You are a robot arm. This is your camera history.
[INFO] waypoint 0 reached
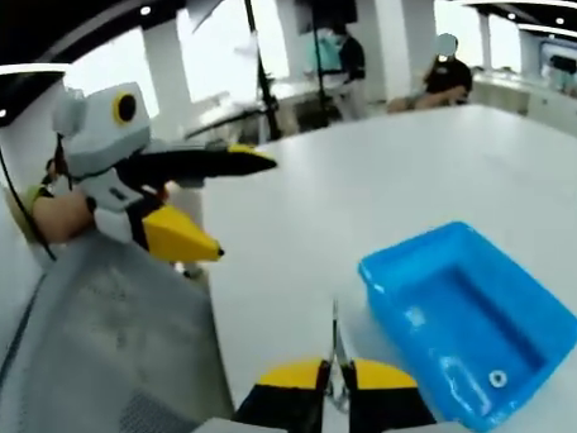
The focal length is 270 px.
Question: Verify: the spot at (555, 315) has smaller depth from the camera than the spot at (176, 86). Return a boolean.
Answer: true

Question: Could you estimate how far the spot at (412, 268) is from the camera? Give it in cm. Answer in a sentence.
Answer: From the lens, the spot at (412, 268) is about 22.9 centimetres away.

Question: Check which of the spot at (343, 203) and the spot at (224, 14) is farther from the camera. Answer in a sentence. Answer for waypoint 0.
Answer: Between the spot at (343, 203) and the spot at (224, 14), the object deeper in the scene is the spot at (224, 14).

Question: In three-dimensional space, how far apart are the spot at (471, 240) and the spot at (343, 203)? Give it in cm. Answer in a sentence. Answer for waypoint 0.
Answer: The segment joining the spot at (471, 240) and the spot at (343, 203) has a length of 21.7 centimetres.

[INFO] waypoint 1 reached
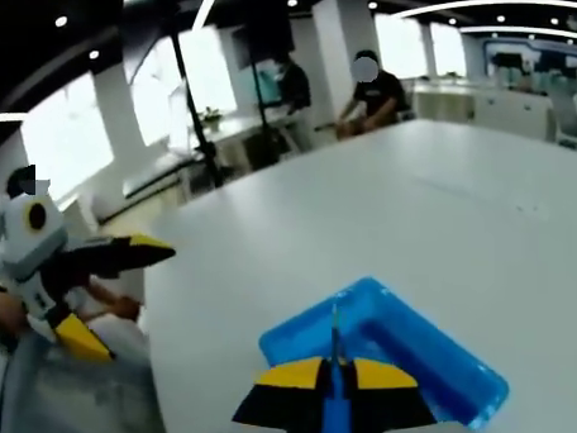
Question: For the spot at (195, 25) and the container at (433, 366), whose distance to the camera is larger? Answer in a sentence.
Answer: In this photo, of the spot at (195, 25) and the container at (433, 366), the more distant one is the spot at (195, 25).

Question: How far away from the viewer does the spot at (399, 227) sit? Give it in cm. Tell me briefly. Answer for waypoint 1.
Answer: The scene depth at the spot at (399, 227) is 38.6 centimetres.

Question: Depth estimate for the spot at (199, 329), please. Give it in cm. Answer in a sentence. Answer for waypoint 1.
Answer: Judging by eye, the spot at (199, 329) is 30.7 centimetres from the camera.

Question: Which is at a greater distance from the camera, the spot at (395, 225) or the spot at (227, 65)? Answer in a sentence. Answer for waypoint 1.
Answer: From the camera's viewpoint, the farther of the spot at (395, 225) and the spot at (227, 65) is the spot at (227, 65).

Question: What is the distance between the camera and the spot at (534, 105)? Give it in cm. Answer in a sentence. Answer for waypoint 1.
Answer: The spot at (534, 105) has a depth from the camera of 136.6 centimetres.

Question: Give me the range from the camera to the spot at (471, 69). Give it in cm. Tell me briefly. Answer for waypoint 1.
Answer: The scene depth at the spot at (471, 69) is 446.6 centimetres.

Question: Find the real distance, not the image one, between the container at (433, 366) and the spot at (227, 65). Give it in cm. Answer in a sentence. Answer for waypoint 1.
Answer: Measured in 3D, the distance from the container at (433, 366) to the spot at (227, 65) is 441.1 centimetres.

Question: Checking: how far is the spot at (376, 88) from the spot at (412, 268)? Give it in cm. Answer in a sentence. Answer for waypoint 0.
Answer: The spot at (412, 268) lies at a distance from the spot at (376, 88) of about 450.8 centimetres.

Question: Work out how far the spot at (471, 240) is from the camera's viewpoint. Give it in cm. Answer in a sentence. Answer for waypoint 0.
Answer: The picture puts the spot at (471, 240) at a depth of 20.8 centimetres.

